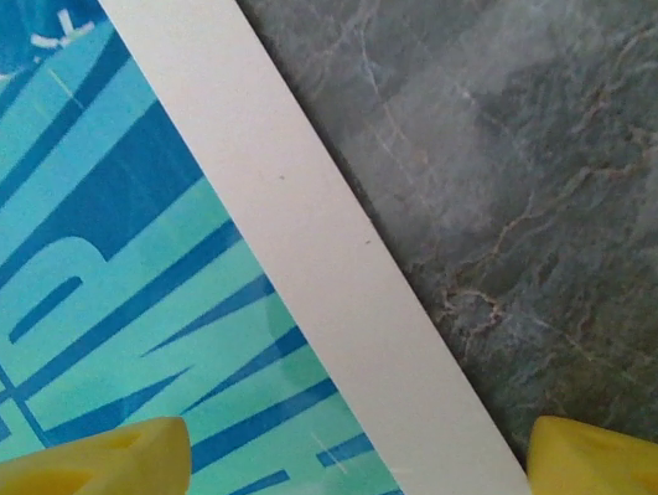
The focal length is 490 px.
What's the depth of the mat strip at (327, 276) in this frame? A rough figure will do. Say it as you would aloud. ninety-seven millimetres
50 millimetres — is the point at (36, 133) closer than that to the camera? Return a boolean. false
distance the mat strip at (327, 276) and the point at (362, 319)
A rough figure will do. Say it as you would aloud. eleven millimetres
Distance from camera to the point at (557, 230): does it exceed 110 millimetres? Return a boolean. false
